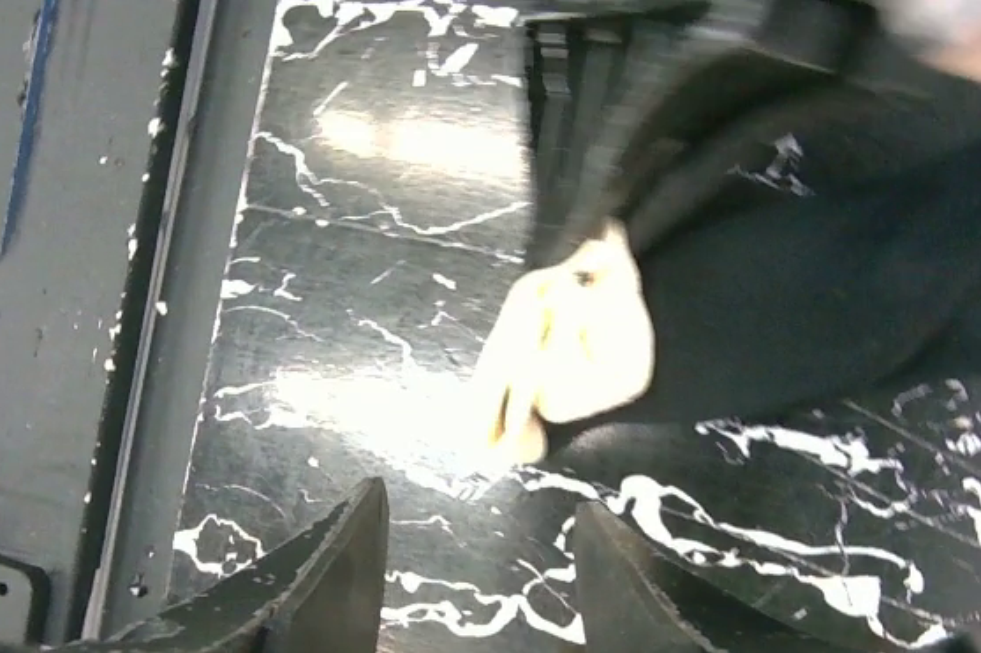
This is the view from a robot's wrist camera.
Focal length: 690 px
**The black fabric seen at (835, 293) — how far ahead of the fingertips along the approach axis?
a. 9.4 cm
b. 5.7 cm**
a

